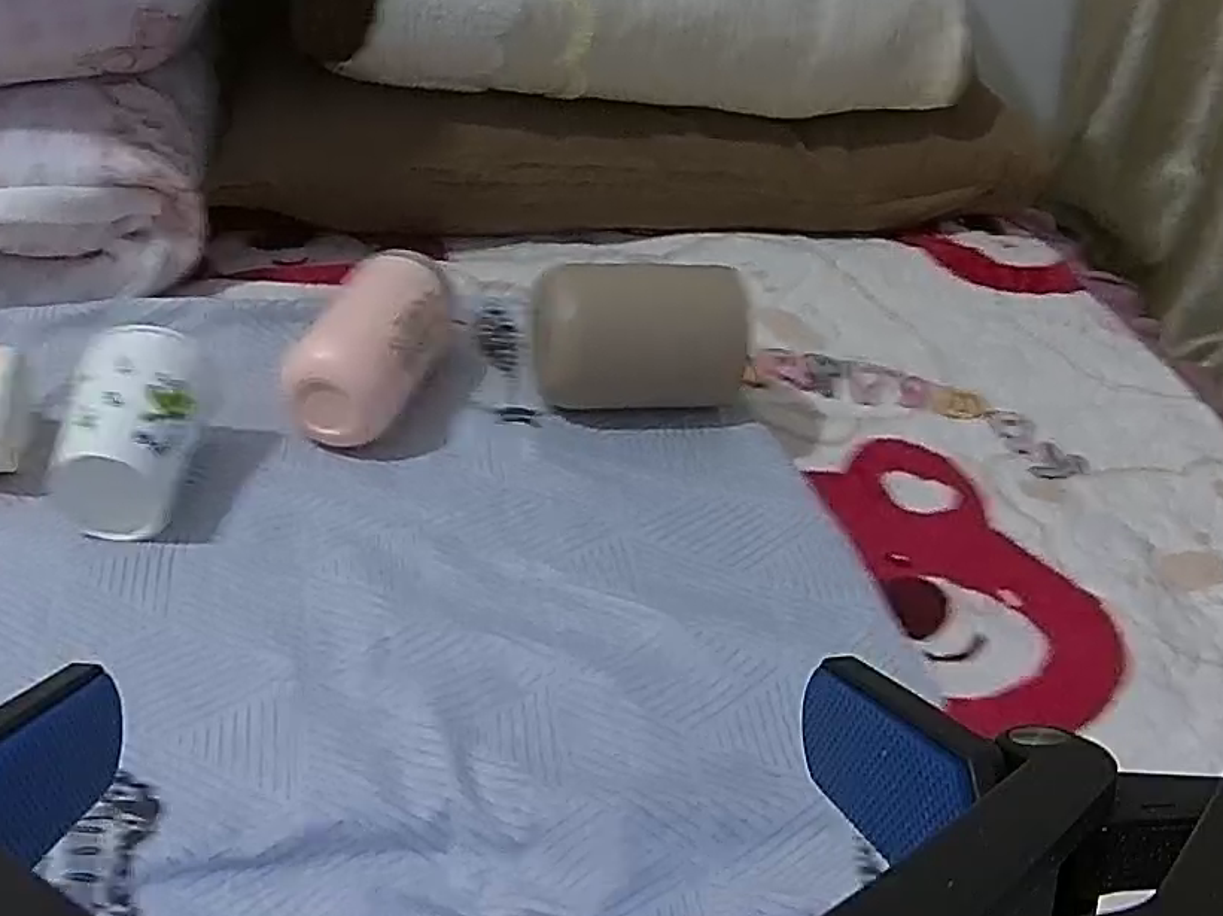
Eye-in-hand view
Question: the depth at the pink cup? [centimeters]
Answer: From where the picture was taken, the pink cup is about 52.1 centimeters away.

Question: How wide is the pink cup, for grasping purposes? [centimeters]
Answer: Measured across, the pink cup comes to 6.0 centimeters.

